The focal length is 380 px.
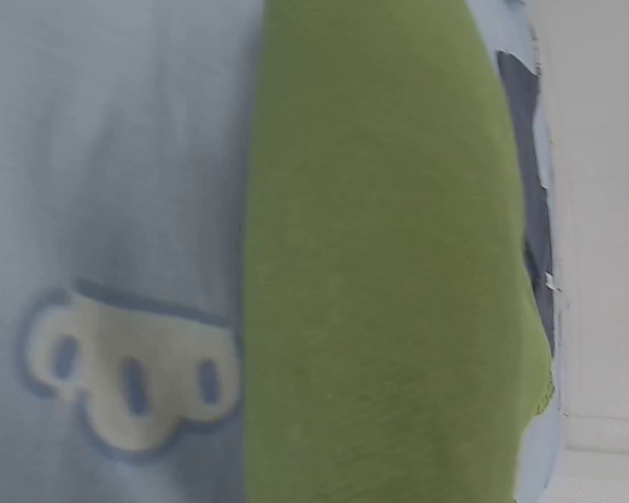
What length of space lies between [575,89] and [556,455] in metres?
0.875

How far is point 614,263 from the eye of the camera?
679 mm

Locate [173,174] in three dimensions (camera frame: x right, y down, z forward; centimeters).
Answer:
(-3.5, -2.0, 9.3)

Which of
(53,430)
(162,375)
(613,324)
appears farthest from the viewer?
(613,324)

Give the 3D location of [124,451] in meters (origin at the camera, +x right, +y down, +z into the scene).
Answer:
(-0.043, 0.042, 0.072)

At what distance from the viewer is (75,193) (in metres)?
0.074

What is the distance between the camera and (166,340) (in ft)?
0.282

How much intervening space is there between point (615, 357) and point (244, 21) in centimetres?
88.1

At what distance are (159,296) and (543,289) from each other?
48.1 centimetres

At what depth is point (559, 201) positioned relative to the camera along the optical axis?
78.7cm

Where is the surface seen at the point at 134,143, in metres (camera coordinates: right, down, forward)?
(-0.043, -0.026, 0.086)

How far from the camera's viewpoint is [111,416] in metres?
0.072

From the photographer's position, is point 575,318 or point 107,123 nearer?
point 107,123

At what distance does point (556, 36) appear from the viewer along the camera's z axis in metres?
0.861

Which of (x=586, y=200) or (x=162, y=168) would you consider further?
(x=586, y=200)

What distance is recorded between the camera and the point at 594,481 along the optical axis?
0.583m

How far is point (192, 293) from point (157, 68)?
0.192 feet

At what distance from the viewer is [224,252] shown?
10.2 cm

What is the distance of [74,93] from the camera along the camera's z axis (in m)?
0.074

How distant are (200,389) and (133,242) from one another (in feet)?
0.129

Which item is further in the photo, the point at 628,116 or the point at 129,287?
the point at 628,116

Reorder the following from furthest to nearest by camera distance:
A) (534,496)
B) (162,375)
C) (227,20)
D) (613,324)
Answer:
(613,324)
(534,496)
(227,20)
(162,375)
